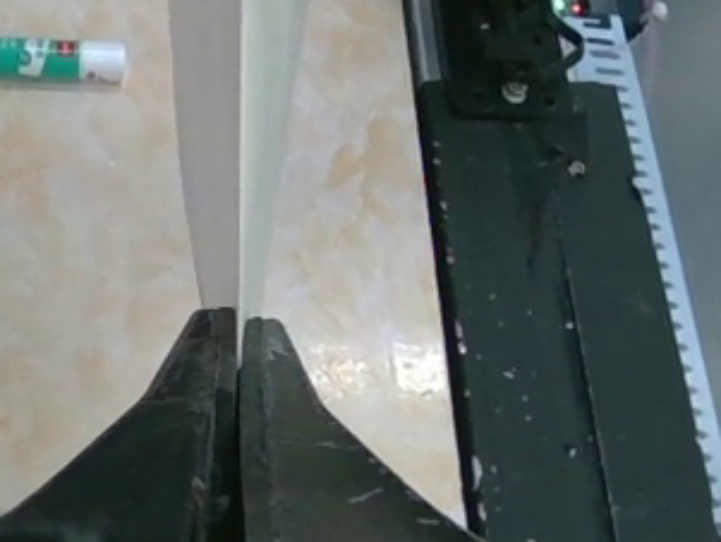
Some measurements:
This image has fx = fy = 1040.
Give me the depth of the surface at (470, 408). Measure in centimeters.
49.6 cm
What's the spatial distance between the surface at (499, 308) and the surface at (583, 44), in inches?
6.3 in
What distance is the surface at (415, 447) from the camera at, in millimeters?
481 mm
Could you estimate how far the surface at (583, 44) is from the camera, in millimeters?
572 mm
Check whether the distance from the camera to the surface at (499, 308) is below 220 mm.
no
